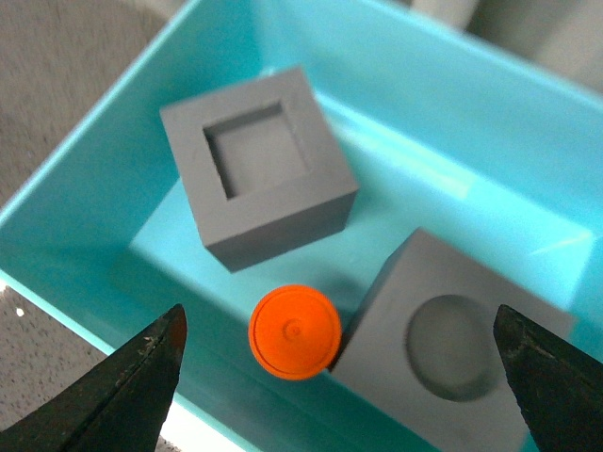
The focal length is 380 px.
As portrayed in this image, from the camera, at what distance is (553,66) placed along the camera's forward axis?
0.679 feet

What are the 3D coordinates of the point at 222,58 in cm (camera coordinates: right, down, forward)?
(-5.7, -12.3, 26.7)

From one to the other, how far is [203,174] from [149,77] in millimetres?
68

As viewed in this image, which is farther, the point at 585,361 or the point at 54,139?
the point at 54,139

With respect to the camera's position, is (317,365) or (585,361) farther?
(317,365)

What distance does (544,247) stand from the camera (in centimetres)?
27.5

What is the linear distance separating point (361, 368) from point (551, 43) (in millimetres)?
200

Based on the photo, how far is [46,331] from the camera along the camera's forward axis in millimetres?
265

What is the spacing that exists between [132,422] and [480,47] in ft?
0.768

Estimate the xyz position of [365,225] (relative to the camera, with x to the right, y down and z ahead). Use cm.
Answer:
(4.7, -0.4, 28.1)

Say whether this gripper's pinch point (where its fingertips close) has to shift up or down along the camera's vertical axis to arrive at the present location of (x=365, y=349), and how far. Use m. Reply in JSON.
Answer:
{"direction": "down", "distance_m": 0.035}

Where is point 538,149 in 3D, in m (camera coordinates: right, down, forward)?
(0.153, -0.053, 0.241)

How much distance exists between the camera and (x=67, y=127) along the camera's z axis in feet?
1.030

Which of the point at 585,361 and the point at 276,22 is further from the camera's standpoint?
the point at 276,22

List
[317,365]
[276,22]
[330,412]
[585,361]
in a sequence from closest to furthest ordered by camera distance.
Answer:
[585,361]
[317,365]
[330,412]
[276,22]

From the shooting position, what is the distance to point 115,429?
0.223 feet

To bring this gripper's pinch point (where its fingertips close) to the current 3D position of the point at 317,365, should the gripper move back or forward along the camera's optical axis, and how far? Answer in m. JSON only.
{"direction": "forward", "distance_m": 0.076}

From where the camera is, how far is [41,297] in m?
0.172

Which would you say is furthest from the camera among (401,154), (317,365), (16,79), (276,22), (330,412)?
(16,79)

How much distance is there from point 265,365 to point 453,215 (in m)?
0.185

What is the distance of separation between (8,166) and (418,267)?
32.8cm

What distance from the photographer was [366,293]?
26.5 cm

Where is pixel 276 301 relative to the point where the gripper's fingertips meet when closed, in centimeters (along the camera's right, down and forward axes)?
(-2.1, 1.3, 8.8)

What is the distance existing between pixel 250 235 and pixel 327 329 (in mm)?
66

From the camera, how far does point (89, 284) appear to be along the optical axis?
237mm

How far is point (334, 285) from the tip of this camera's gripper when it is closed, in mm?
169

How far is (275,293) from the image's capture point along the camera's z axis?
0.190 m
